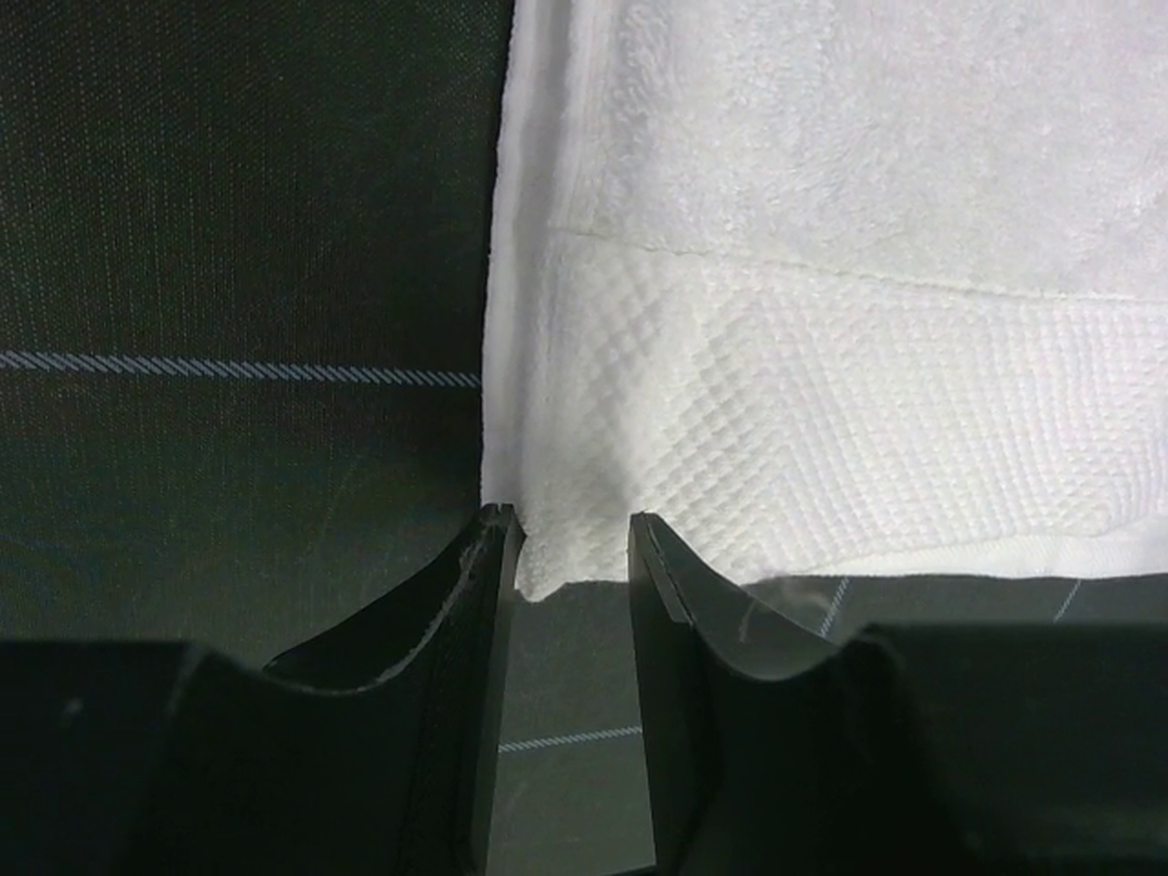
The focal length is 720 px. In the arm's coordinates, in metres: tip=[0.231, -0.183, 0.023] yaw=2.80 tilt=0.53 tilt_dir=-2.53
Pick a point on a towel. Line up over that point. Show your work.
Towel: pixel (829, 283)
Where the gripper would land: (562, 517)
Offset right in the image ≈ 0.056 m
Offset up in the image ≈ 0.048 m
Image right, in the arm's axes = (cos(yaw), sin(yaw)) = (cos(2.80), sin(2.80)) = (-0.942, 0.335)
Image up, in the arm's axes = (-sin(yaw), cos(yaw)) = (-0.335, -0.942)
Move = offset right × image right + offset up × image up = 0.056 × (-0.942, 0.335) + 0.048 × (-0.335, -0.942) = (-0.069, -0.026) m
Target = tip + move = (0.231, -0.183) + (-0.069, -0.026) = (0.162, -0.209) m
Distance to move = √((-0.069)² + (-0.026)²) = 0.074 m
Lined up already (within 0.02 m)? 0.074 ≥ 0.02, so no
